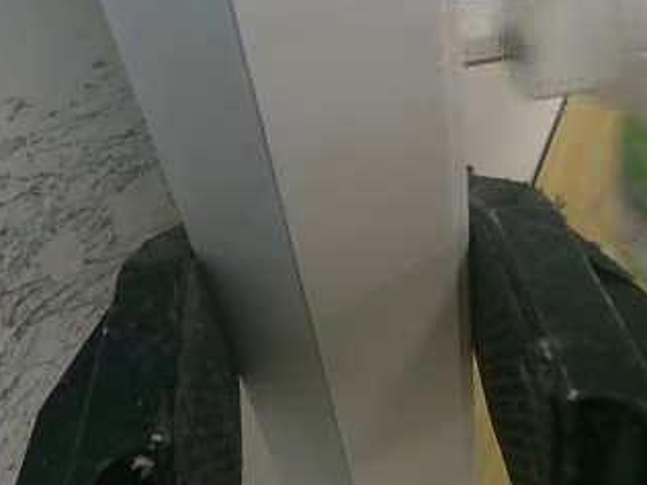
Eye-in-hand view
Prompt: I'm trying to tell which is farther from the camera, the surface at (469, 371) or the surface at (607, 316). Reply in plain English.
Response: The surface at (469, 371).

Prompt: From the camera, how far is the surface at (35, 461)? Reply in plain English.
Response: Its depth is about 66 mm.

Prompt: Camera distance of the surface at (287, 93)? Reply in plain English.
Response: Its depth is about 69 mm.

